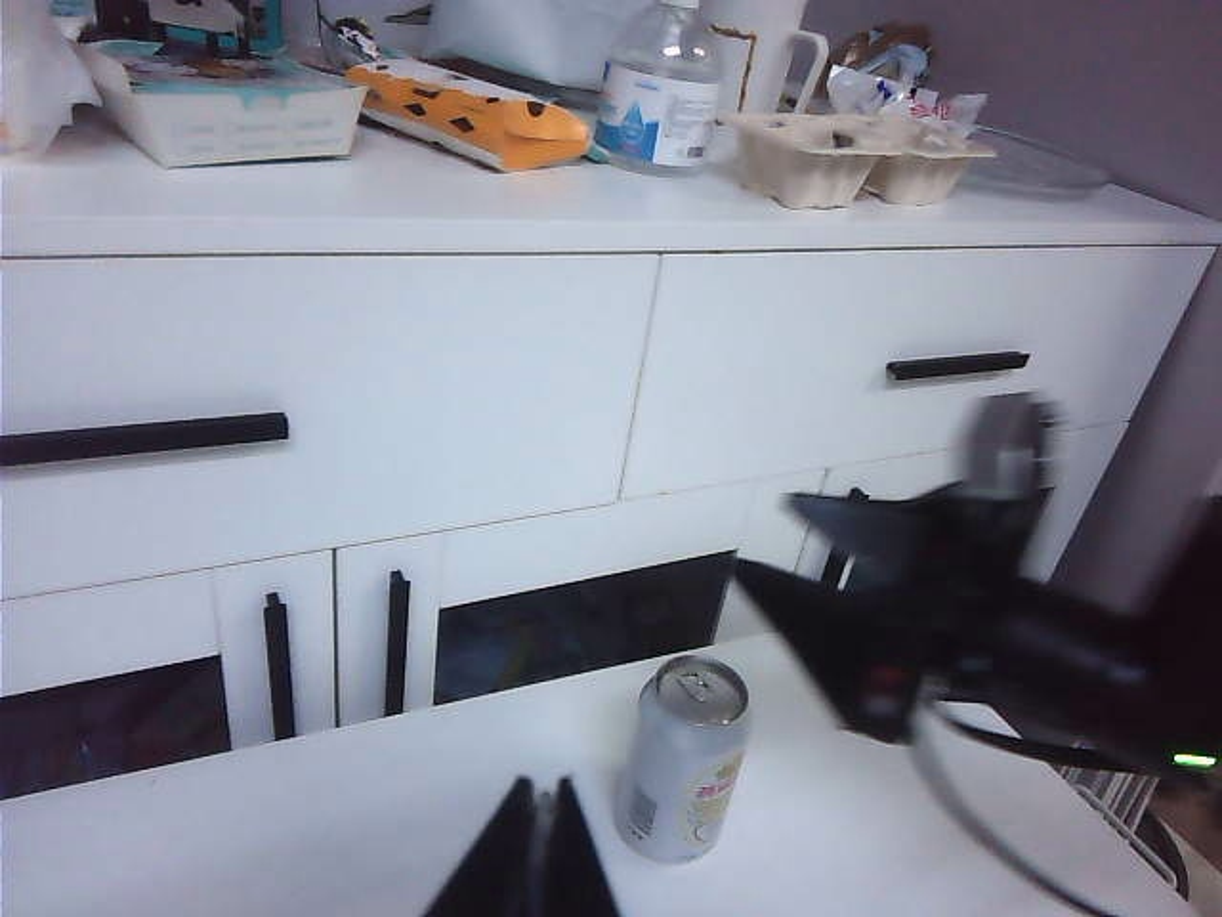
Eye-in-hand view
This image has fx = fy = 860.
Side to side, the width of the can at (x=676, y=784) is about 6 cm.
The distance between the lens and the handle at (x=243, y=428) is 47 cm.
